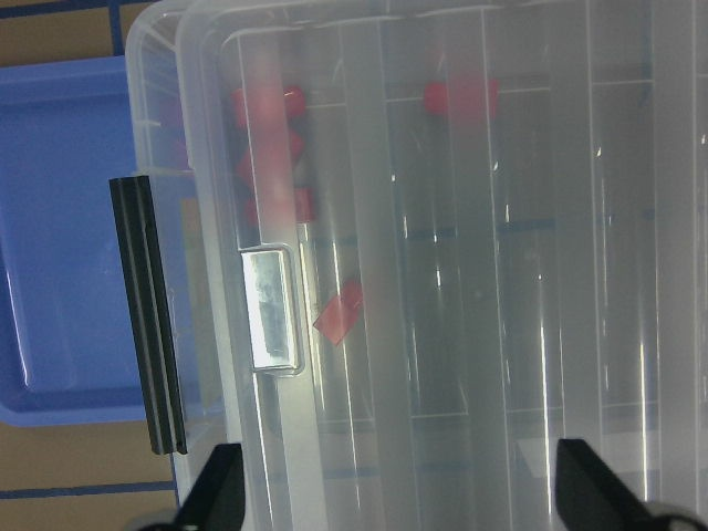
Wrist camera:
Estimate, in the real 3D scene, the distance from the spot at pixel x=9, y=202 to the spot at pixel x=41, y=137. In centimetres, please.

approx 7.1 cm

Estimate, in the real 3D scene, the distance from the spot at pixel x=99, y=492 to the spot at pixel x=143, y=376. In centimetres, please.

approx 30.4 cm

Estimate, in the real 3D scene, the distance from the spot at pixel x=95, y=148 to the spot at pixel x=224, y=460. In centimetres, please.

approx 43.9 cm

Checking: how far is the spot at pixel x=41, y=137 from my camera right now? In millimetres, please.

The depth is 482 mm.

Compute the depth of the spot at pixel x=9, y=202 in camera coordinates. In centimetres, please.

Roughly 49.1 cm.

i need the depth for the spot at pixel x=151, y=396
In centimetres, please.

I'd estimate 31.6 cm.

